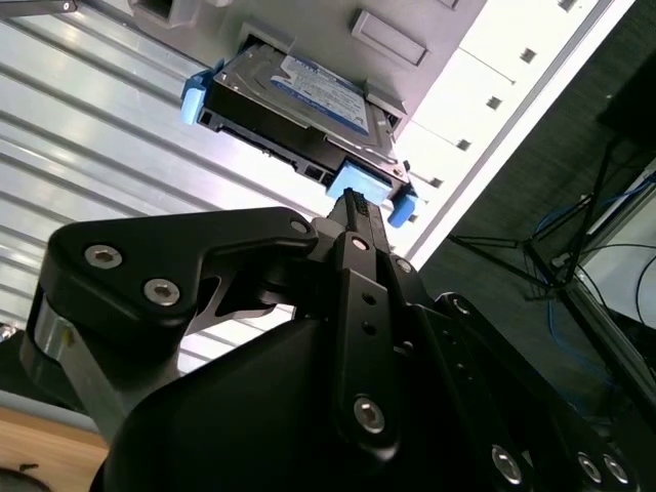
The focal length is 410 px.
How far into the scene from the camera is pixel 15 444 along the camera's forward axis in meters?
0.783

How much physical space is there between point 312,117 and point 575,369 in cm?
191.2

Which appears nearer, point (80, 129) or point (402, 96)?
point (402, 96)

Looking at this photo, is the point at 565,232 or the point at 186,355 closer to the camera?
the point at 186,355

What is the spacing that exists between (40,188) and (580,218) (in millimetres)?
1378

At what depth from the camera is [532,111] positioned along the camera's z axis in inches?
12.80

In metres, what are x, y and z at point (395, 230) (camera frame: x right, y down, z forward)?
(0.066, -0.013, 0.389)

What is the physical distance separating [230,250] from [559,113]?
1282mm

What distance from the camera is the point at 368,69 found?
30.1 cm

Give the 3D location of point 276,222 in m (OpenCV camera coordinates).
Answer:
(-0.014, -0.006, 0.111)

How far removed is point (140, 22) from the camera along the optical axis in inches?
11.49

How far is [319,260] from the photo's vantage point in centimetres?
11.4

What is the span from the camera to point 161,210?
0.381 m

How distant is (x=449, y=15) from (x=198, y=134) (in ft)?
0.703

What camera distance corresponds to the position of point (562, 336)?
1.586 meters

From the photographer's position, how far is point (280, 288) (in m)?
0.112

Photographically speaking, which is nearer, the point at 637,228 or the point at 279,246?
the point at 279,246

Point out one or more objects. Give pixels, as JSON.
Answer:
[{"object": "blue bracket", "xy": [361, 187]}]
